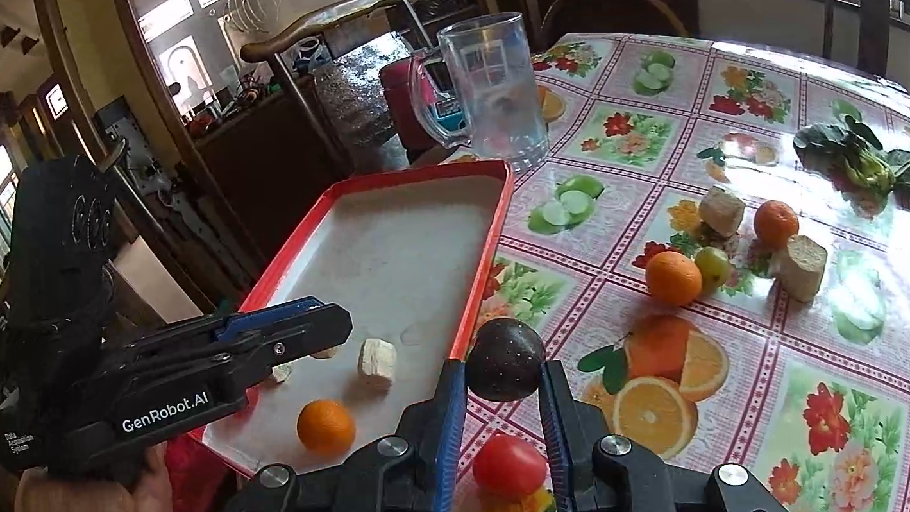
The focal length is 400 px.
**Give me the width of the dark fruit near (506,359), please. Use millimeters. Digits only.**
23

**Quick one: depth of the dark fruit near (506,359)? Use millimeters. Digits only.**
118

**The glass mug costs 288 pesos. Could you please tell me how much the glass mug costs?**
The glass mug costs 288 pesos.

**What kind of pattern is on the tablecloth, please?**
Flowers and fruit in squares

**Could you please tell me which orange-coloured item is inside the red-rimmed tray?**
A round orange fruit

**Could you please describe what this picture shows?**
A black gripper holds a dark round fruit above a table with a colourful patterned tablecloth, next to a red-rimmed tray, a glass mug and assorted fruit and vegetables.

